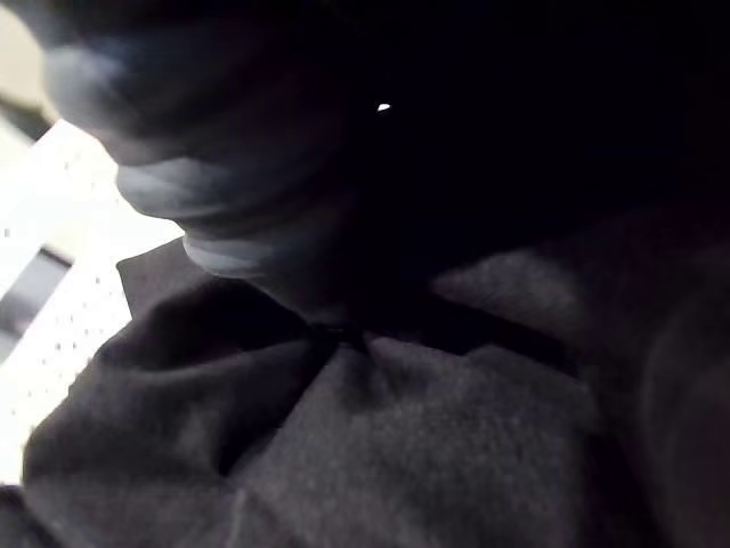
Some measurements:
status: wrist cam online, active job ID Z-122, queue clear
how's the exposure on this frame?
Badly uneven, most of it is very dark while the left edge is blown out white.
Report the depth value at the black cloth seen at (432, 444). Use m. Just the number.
0.056
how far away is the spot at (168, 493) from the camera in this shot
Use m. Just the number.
0.056
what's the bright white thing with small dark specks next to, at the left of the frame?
the dark fabric
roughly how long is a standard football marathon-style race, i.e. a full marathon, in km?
about 42.2 km
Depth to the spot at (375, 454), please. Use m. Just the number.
0.056
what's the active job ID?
Z-122
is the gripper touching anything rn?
Looks like the ridged dark finger is pressed against the dark fabric where it bunches up.
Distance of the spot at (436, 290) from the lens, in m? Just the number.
0.071
